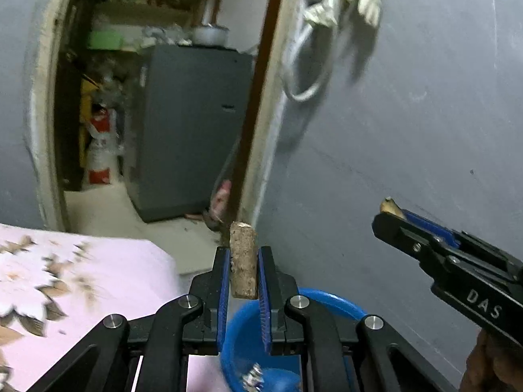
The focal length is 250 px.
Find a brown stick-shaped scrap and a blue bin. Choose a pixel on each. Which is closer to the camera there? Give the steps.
Brown stick-shaped scrap: pixel (242, 260), depth ≈ 12.1 cm
Blue bin: pixel (271, 370), depth ≈ 47.7 cm
Depths: 12.1 < 47.7
Closer: brown stick-shaped scrap
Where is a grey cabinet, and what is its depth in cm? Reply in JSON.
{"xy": [187, 130], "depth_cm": 105.4}
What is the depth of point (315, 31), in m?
0.68
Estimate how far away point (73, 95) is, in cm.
106.3
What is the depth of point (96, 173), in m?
1.36
